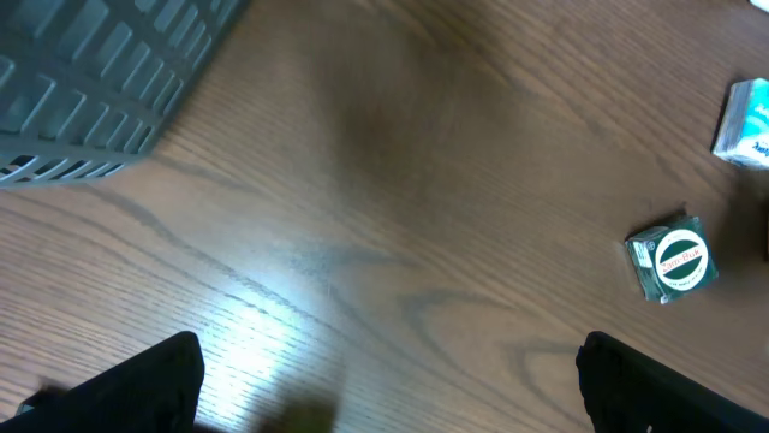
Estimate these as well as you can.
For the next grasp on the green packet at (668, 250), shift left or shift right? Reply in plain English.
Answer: Relative to the gripper, the green packet at (668, 250) is on the right.
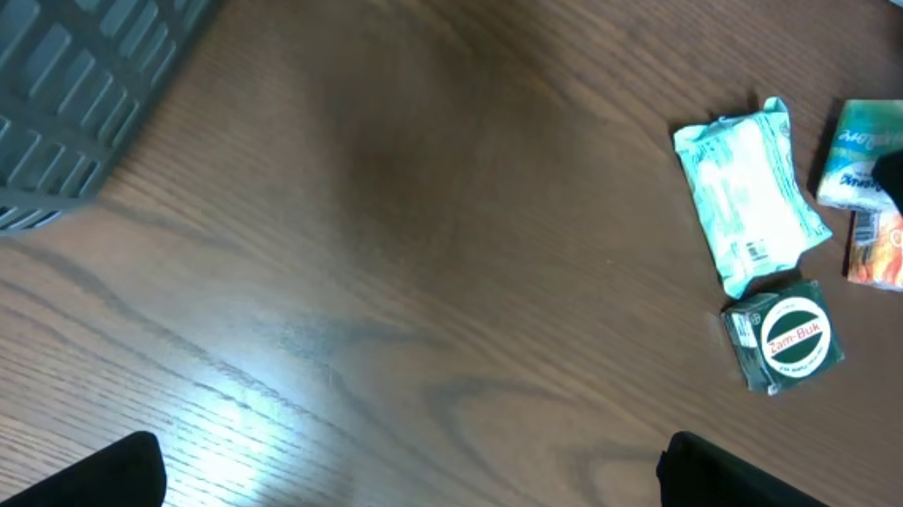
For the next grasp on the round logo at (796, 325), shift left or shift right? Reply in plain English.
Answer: Relative to the gripper, the round logo at (796, 325) is on the right.
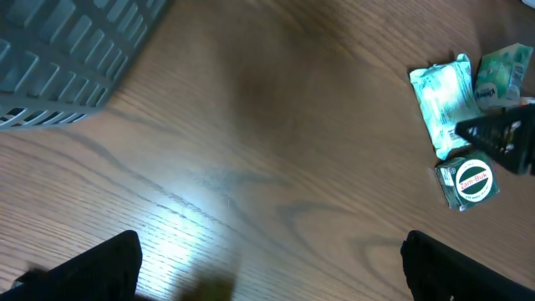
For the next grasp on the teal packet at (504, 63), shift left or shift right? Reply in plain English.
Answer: Relative to the gripper, the teal packet at (504, 63) is on the right.
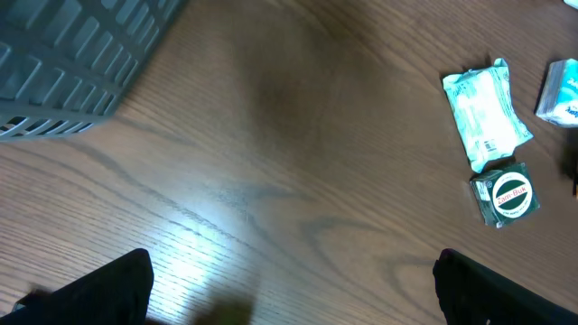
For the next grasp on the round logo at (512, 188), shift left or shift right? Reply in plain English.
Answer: Relative to the gripper, the round logo at (512, 188) is on the right.
